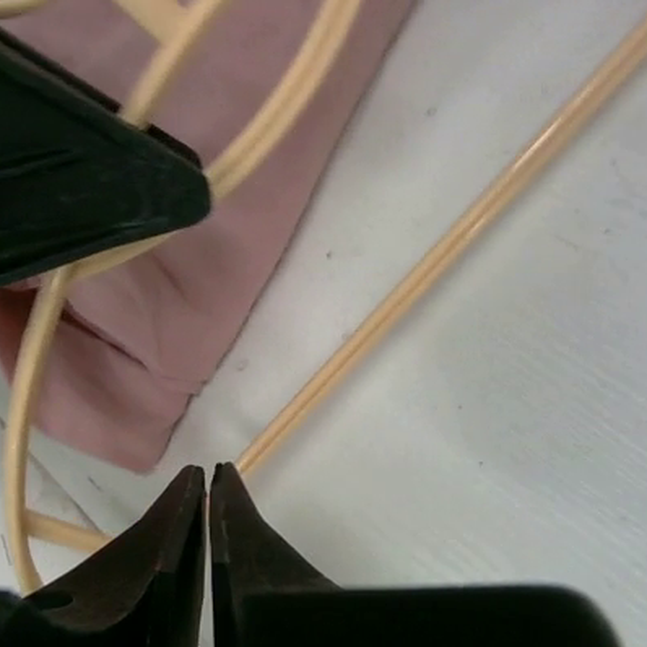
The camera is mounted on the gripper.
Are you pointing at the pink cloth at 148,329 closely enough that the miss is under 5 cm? no
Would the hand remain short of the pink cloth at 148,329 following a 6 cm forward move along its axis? yes
